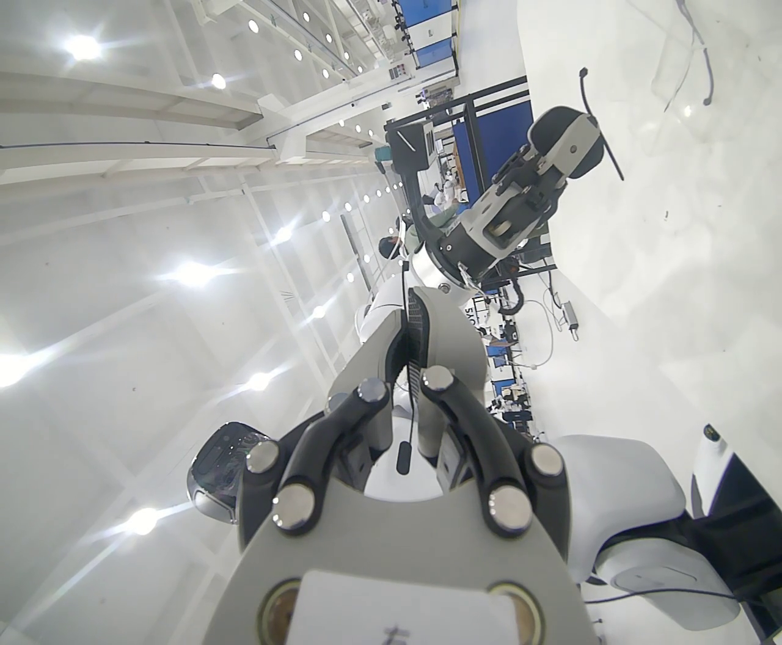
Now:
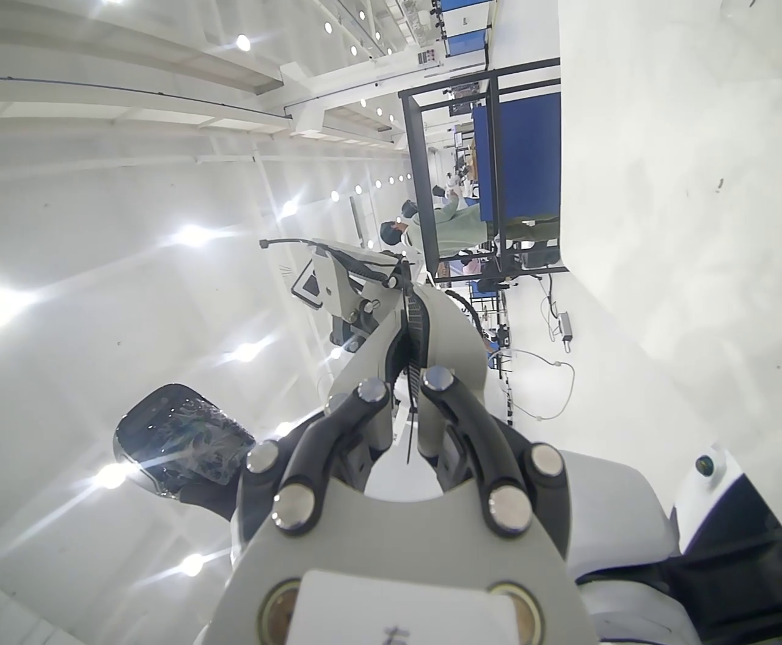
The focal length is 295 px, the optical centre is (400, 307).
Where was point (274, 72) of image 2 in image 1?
[252, 106]
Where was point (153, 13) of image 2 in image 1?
[129, 66]
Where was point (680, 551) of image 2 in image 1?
[702, 513]
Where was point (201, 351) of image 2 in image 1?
[215, 385]
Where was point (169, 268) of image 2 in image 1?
[175, 308]
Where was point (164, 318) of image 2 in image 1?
[176, 358]
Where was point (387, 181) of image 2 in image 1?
[375, 194]
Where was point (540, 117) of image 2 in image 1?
[515, 125]
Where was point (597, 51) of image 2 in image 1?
[560, 92]
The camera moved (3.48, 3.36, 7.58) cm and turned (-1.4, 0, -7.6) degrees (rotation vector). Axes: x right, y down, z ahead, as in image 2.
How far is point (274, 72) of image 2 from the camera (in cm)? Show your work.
In image 1: (252, 106)
Lens distortion: too large to triangulate
Estimated depth ~ 406.7 cm
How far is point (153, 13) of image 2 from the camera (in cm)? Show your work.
In image 1: (129, 66)
Lens distortion: too large to triangulate
Estimated depth ~ 262.0 cm
